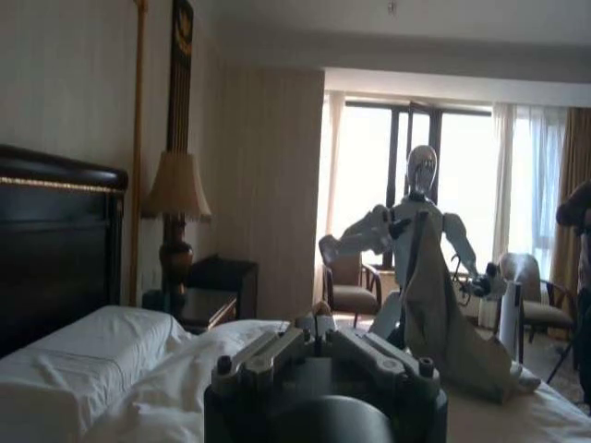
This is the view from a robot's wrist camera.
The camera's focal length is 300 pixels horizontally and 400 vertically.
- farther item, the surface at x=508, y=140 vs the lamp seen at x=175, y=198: the surface at x=508, y=140
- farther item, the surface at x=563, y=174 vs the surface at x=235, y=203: the surface at x=563, y=174
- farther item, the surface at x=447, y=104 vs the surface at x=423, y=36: the surface at x=447, y=104
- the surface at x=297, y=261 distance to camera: 3.35 m
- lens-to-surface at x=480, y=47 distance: 3.14 m
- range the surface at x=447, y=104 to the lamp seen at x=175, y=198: 4.09 m
